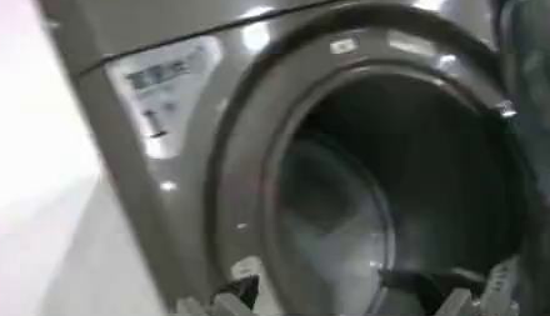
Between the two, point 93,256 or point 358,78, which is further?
point 93,256

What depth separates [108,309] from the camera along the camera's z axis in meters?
1.101

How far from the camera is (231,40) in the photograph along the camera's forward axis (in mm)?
504

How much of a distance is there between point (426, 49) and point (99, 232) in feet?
3.166

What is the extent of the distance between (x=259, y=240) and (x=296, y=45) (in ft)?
0.794

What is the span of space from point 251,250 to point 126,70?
0.240 metres

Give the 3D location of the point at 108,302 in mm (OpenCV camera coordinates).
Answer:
(-434, 382, 1106)

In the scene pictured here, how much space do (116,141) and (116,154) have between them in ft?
0.044

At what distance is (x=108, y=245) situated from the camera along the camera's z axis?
1.150 metres

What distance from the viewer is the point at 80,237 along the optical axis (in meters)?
1.137

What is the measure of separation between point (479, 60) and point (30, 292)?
113.4cm

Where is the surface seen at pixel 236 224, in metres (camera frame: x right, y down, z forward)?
(-0.041, 0.075, 0.464)

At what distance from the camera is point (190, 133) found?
46.8 centimetres

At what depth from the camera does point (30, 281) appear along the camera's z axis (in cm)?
107.7

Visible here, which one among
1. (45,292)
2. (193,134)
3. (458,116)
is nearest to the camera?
(193,134)

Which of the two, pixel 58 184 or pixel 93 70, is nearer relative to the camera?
pixel 93 70

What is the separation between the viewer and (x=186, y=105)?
1.554 ft

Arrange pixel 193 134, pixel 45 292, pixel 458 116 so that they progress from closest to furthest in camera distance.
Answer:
pixel 193 134
pixel 458 116
pixel 45 292

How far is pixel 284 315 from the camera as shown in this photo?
445 mm

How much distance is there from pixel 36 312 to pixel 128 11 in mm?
896

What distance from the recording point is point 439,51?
587 mm

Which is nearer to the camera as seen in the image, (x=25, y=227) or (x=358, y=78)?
(x=358, y=78)

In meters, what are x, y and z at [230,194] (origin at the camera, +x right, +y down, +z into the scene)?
(-0.048, 0.041, 0.467)
